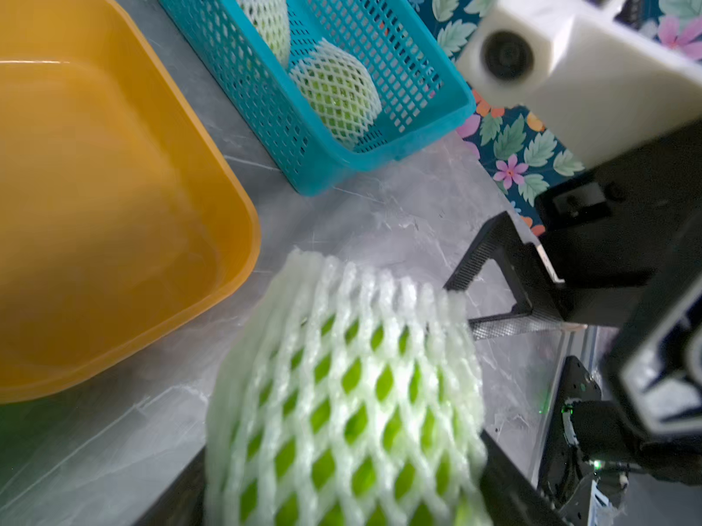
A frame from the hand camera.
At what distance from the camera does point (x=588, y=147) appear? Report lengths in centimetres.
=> 10.9 centimetres
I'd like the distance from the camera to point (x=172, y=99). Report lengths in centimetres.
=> 21.1 centimetres
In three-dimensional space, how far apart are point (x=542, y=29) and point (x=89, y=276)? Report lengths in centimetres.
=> 26.7 centimetres
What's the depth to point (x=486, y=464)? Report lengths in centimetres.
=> 7.0 centimetres
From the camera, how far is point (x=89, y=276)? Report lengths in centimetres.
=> 19.9 centimetres
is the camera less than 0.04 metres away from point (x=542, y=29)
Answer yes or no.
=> no
